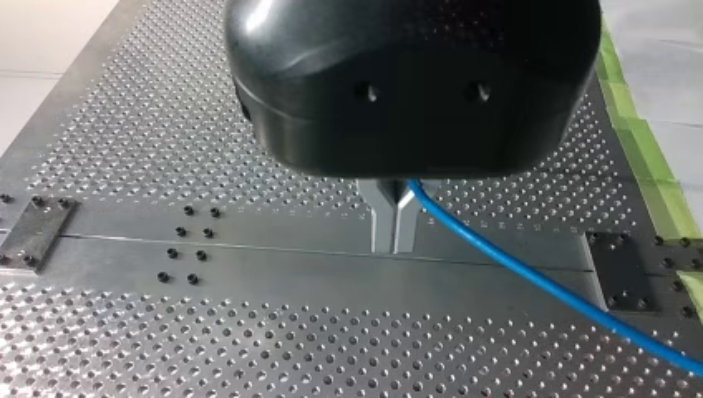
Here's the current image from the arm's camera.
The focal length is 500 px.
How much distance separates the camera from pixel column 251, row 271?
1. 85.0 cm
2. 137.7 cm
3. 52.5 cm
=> 3.
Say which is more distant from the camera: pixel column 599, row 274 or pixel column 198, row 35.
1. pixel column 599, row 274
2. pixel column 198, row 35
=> 2.
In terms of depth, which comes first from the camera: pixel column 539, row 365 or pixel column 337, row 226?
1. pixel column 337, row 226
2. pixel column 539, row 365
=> 2.
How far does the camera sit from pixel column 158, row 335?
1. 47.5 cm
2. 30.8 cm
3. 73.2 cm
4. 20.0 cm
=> 1.
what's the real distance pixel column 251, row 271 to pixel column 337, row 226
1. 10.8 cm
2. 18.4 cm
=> 1.
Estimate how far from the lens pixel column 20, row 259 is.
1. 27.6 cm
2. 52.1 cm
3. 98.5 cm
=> 2.
